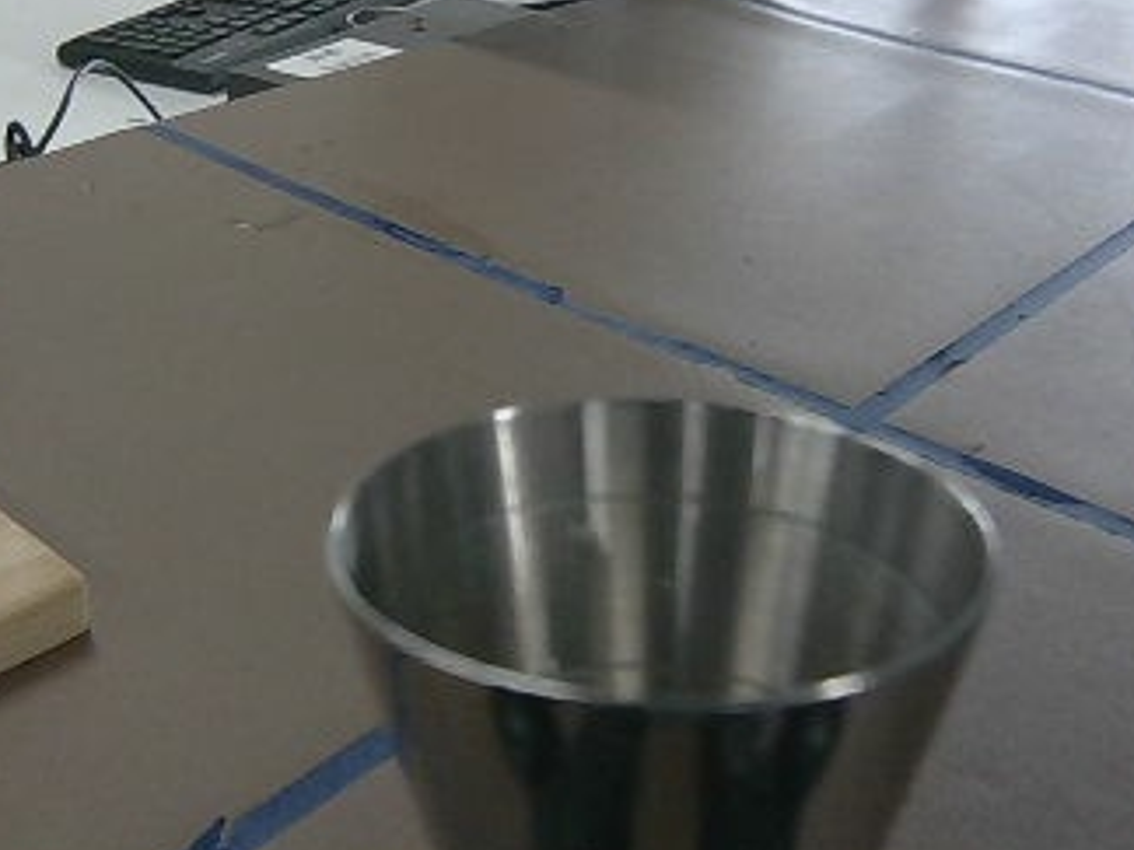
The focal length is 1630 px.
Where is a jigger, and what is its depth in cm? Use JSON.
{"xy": [666, 627], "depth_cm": 18.9}
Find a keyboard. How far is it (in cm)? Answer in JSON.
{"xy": [285, 5], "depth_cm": 128.8}
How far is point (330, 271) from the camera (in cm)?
63.8
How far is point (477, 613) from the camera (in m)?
0.180
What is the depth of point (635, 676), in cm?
19.0
